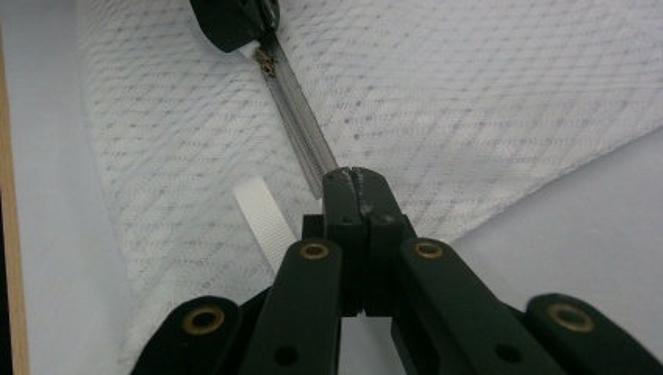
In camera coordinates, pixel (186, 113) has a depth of 6 inches.
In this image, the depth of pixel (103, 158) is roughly 6 inches.
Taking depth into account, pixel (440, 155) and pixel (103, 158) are 5 inches apart.
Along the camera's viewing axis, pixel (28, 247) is 5 inches out.
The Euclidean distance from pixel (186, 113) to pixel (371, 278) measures 4 inches.
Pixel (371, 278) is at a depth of 3 inches.
